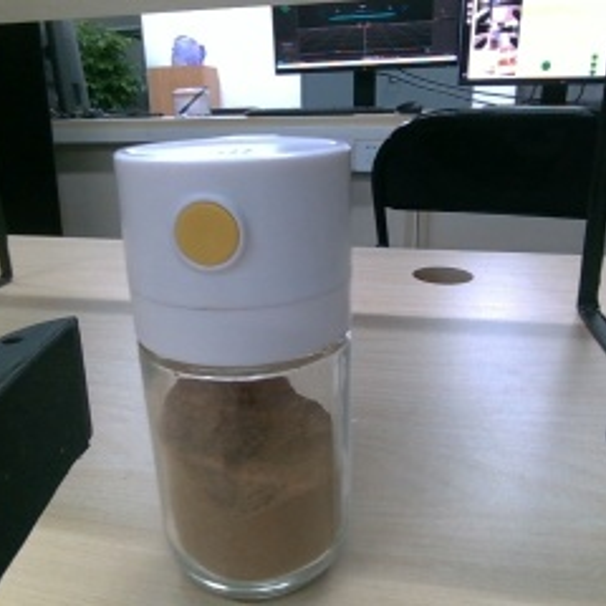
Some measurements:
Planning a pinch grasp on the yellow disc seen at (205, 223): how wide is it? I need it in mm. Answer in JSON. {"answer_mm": 14}
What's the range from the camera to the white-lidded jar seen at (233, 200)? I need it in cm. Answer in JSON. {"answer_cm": 11.6}
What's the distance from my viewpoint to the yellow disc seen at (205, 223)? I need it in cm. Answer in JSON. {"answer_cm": 11.7}
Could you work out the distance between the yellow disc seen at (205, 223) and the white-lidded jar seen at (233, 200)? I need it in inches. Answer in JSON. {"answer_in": 0.3}
